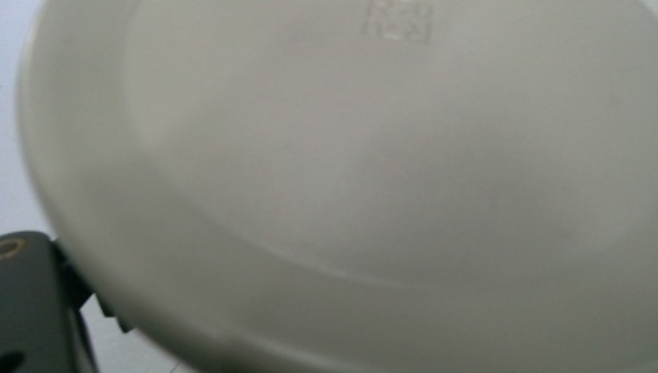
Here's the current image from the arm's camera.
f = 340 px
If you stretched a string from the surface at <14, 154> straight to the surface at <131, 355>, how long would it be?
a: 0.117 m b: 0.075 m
a

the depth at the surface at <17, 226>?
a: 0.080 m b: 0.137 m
b

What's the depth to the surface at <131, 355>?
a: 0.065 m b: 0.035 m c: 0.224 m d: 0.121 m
d

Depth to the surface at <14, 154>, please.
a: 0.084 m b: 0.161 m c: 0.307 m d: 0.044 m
b

